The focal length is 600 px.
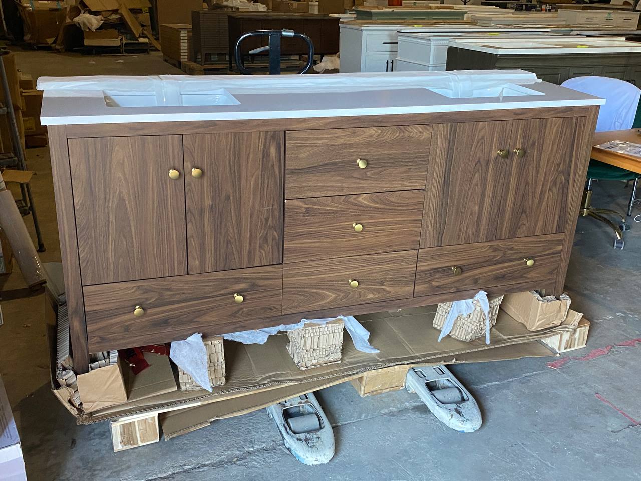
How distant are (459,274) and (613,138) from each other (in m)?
1.52

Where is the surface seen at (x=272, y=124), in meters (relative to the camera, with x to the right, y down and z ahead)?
(-0.15, -0.37, 1.89)

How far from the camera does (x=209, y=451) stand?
2.04 meters

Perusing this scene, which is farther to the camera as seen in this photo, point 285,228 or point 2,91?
point 2,91

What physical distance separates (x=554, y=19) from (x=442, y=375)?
7486mm

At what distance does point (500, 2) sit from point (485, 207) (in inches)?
383

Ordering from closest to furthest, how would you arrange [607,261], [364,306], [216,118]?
[216,118]
[364,306]
[607,261]

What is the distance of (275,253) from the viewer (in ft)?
6.82

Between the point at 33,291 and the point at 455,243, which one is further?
the point at 33,291

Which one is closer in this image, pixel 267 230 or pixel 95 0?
pixel 267 230

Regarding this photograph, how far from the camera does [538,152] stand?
7.59 ft

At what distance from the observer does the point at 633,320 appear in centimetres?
295

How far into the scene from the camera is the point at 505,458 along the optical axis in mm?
2057

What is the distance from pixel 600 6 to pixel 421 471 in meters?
10.0

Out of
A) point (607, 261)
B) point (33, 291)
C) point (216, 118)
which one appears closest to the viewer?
point (216, 118)

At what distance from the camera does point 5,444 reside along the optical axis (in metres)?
1.73

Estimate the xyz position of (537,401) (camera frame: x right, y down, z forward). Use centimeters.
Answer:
(85, 63, 235)

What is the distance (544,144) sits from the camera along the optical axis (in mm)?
2309

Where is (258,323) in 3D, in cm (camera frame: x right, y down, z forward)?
(-22, 30, 216)

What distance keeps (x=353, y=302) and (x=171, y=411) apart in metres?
0.76

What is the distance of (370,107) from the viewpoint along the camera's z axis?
6.55 ft

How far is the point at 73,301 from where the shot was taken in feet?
6.14

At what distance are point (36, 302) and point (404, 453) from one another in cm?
192
